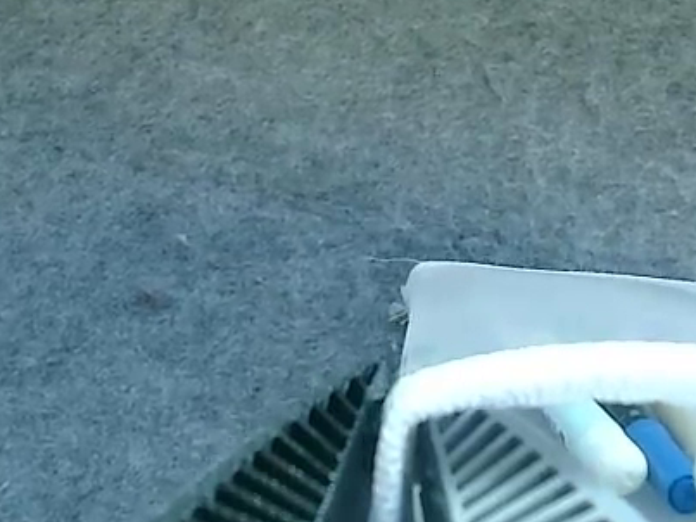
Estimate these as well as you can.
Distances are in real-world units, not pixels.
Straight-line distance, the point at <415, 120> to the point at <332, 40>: 50 mm.
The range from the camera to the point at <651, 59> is 299 mm.
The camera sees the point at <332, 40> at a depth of 318 mm.
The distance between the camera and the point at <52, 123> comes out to 334 mm.
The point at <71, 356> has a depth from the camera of 299 mm.
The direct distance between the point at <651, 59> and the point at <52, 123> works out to 244 mm.
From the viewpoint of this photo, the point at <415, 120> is 302 mm away.
